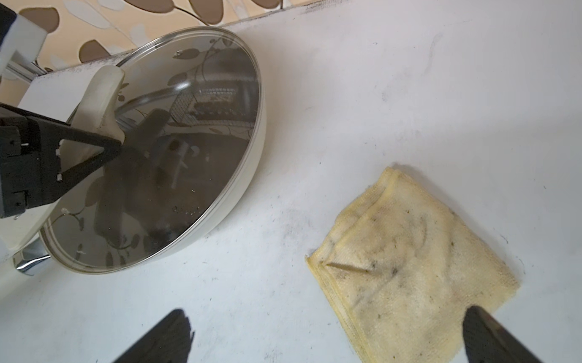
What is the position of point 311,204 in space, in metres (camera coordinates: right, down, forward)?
(0.026, 0.024, 0.337)

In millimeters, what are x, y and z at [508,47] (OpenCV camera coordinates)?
(265, -152, 313)

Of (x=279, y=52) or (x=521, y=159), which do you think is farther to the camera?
(x=279, y=52)

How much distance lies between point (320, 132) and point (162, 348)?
307 millimetres

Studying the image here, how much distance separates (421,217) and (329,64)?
0.25m

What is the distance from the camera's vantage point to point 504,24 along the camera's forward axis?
0.33 meters

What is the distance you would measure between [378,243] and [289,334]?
124mm

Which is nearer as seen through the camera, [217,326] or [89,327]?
[217,326]

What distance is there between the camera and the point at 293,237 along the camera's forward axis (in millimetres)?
330

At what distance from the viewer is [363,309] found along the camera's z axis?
0.27m

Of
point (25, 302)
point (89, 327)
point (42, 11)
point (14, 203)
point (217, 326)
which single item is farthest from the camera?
point (42, 11)

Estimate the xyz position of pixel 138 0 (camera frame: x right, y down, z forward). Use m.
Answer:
(-0.275, -0.310, 0.529)

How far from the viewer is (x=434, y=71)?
0.34 meters

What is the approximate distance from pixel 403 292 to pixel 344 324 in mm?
63

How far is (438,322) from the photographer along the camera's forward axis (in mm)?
240

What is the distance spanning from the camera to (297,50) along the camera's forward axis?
1.454 ft

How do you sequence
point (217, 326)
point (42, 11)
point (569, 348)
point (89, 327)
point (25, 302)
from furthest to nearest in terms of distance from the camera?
point (42, 11) → point (25, 302) → point (89, 327) → point (217, 326) → point (569, 348)

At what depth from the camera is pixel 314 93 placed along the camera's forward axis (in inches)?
15.63

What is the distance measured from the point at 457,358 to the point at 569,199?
0.17 meters

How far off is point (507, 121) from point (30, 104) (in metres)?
0.91

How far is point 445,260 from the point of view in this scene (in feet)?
0.82

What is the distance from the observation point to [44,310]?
432 millimetres
